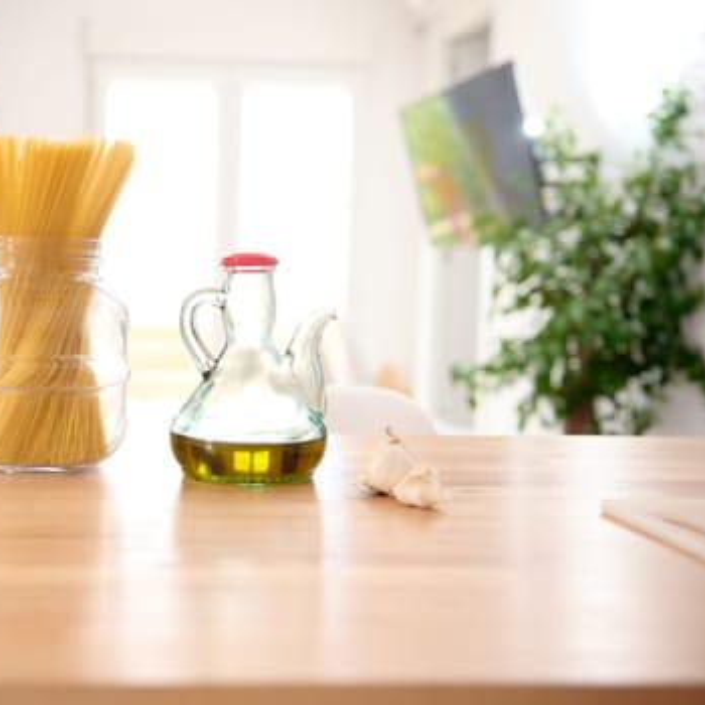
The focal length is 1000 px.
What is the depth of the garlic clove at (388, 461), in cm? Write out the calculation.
Endpoints: (399, 435), (369, 490)
Physical size ≈ 5.0 cm
Size in the image = sqrt((399 - 369)^2 + (490 - 435)^2) = 63 px
Depth = focal length * physical size / size in the image = 1000 * 5.0 / 63 = 79.4 cm
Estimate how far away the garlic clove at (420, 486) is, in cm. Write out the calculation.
Endpoints: (390, 492), (443, 492)
Physical size ≈ 4.1 cm
Size in the image = 443 - 390 = 53 px
Depth = focal length * physical size / size in the image = 1000 * 4.1 / 53 = 77.4 cm
